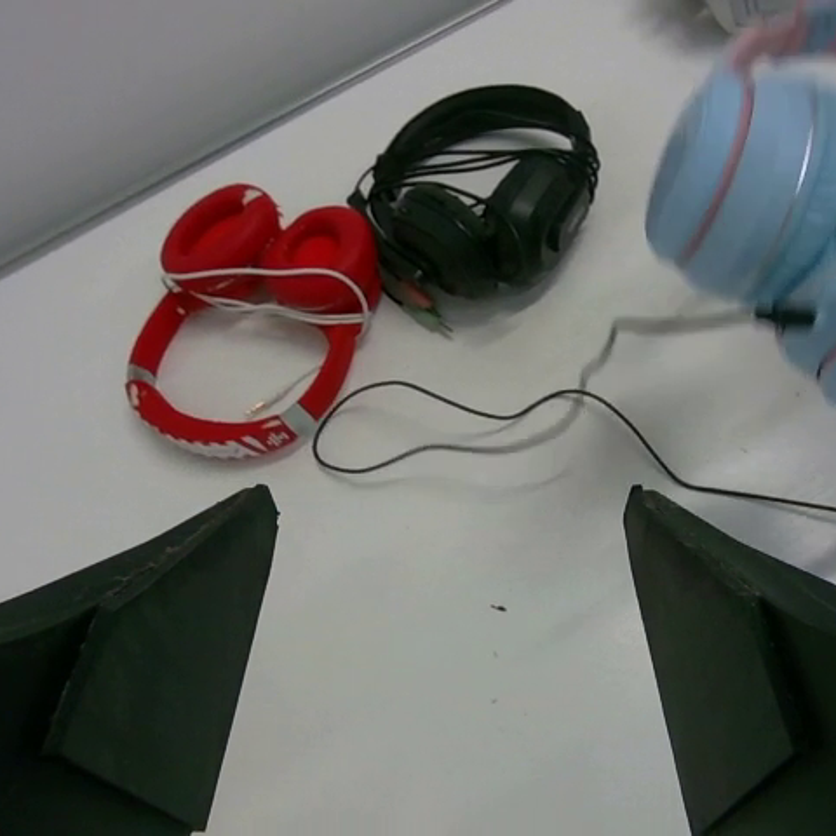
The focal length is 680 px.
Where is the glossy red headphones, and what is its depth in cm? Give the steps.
Position in the image: (316, 265)
Endpoints: (216, 457), (284, 229)
Size in the image = √((284 - 216)² + (457 - 229)²) = 238 px
Actual size ≈ 16.9 cm
Depth = focal length · actual size / size in the image = 680 · 16.9 / 238 = 48.3 cm
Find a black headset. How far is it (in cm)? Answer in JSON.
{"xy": [458, 242], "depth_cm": 42.4}
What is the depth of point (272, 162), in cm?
58.9
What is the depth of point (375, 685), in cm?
38.3
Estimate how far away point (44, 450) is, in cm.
49.3
